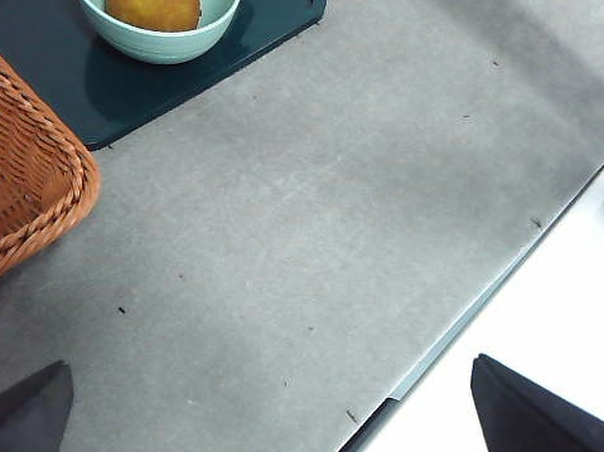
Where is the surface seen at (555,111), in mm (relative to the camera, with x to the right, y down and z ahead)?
(222, -101, 519)

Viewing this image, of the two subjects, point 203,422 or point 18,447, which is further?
point 203,422

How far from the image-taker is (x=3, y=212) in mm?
356

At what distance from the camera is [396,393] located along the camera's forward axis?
0.37 metres

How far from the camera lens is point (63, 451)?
31.1cm

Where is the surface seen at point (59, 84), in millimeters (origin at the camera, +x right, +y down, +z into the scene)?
(-176, -103, 411)

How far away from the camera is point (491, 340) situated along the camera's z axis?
40.7 cm

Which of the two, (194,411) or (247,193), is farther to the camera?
(247,193)

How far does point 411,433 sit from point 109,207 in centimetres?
24.6

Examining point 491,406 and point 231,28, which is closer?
point 491,406

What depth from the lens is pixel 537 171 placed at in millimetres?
483

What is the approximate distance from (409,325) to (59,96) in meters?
0.29

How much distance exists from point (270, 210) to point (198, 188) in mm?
53

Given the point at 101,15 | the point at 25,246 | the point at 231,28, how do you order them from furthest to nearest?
the point at 231,28 > the point at 101,15 > the point at 25,246

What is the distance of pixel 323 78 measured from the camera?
47.5 centimetres

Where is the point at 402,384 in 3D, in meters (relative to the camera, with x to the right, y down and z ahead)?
(0.066, 0.104, 0.377)

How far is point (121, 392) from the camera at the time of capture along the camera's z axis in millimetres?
331

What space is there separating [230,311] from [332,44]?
25.5 cm

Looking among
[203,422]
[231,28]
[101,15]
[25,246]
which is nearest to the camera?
[25,246]

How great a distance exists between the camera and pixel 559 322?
0.43m

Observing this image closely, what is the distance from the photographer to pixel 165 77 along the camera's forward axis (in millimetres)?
436

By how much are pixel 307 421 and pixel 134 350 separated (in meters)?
0.11

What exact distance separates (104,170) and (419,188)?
0.768 ft
